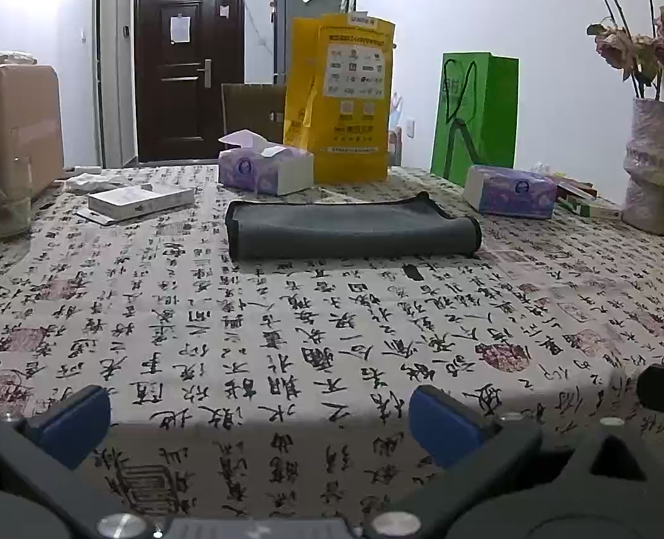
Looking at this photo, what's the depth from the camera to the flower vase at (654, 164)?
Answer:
About 0.691 m
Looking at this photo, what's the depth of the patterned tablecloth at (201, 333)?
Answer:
About 0.348 m
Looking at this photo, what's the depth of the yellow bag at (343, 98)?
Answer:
About 0.779 m
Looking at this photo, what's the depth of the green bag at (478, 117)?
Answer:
About 0.847 m
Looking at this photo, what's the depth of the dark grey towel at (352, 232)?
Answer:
About 0.509 m
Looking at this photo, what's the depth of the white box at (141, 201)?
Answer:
About 0.606 m
